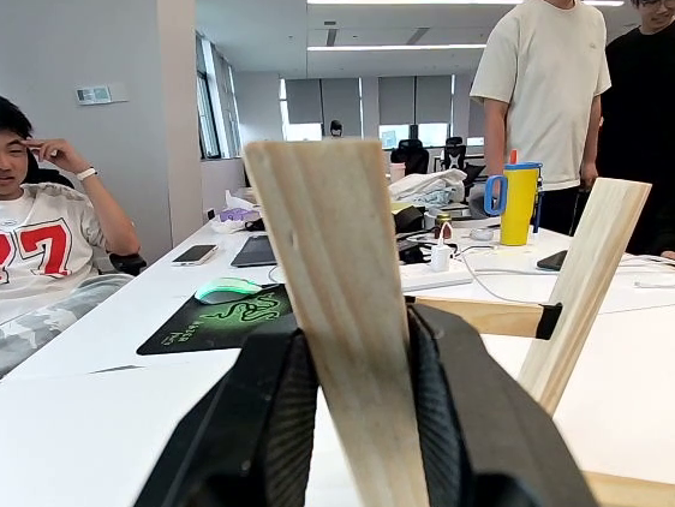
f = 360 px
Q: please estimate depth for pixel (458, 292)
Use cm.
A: 66.6 cm.
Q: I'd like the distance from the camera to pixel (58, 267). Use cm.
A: 119.7 cm.
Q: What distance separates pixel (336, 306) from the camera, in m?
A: 0.079 m.
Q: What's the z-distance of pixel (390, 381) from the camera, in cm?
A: 8.2 cm.
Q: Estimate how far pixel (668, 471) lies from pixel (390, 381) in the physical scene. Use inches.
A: 13.4 in.
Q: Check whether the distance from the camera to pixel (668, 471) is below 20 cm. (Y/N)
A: N.
